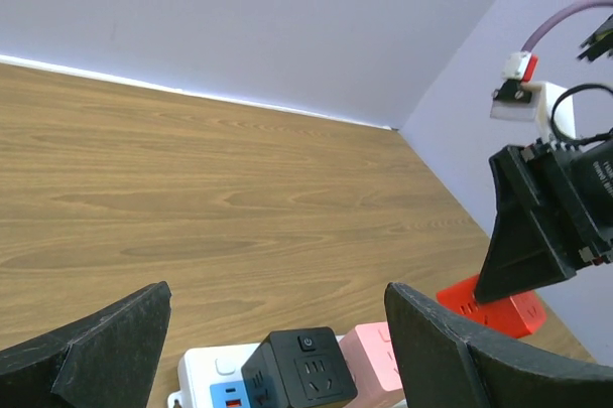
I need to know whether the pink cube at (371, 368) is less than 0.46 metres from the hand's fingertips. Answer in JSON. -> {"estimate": true}
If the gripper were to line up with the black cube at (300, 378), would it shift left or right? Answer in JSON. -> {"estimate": "right"}
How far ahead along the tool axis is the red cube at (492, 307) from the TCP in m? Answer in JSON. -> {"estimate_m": 0.080}
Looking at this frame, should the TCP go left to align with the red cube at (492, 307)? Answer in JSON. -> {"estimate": false}
